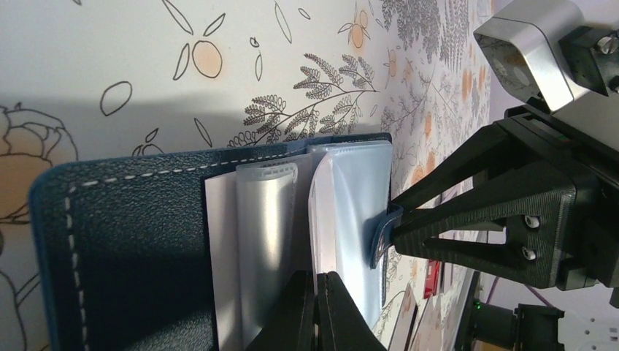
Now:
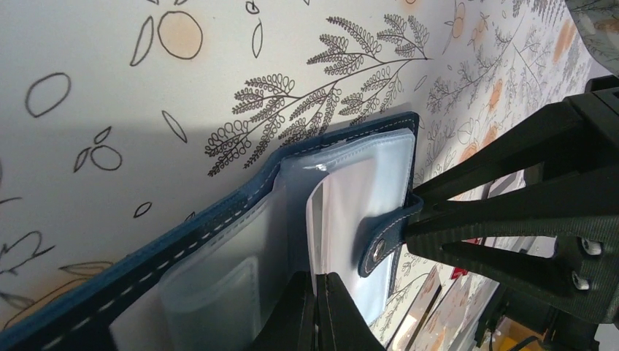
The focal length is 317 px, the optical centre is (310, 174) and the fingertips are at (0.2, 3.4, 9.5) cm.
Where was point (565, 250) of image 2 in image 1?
[515, 232]
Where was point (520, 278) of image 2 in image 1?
[486, 260]
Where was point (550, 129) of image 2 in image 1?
[487, 143]
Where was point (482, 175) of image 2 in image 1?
[442, 184]
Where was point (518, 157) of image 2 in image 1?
[466, 167]
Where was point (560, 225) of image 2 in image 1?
[509, 207]
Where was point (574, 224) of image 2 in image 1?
[518, 205]
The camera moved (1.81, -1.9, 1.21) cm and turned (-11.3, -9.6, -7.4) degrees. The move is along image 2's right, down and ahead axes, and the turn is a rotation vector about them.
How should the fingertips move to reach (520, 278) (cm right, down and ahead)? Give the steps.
Same point in image 1: (486, 260)
Lens distortion: small
Corrected for the turn = (486, 260) rotated by (11.3, 9.6, 7.4) degrees = (543, 228)
Disparity in y = 228 - 278 = -50 px
Pixels from centre = 228 - 174 = 54 px
Depth = (focal length * move down - pixels from centre * move ahead) / disparity = (317 * (-1.9) - 54 * 1.21) / (-50) = (-602.3 - 65.34) / (-50) = -667.64 / (-50) = 13.4 cm
Right of the camera = (x - centre x) * depth / focal length = (520 - 310) * 13.4 / 317 = 8.9 cm
Down from the camera = (y - centre y) * depth / focal length = (278 - 174) * 13.4 / 317 = 4.4 cm
Offset = (right, down, depth) - fingertips = (8.9, 4.4, 13.4) - (0.2, 3.4, 9.5) = (8.7, 1.0, 3.9) cm
Between the fingers? no
